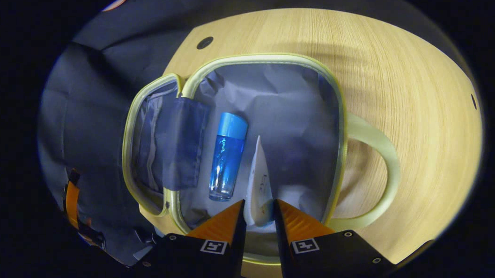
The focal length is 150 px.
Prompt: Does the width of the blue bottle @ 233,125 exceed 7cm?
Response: no

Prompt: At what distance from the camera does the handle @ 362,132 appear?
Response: about 13.4cm

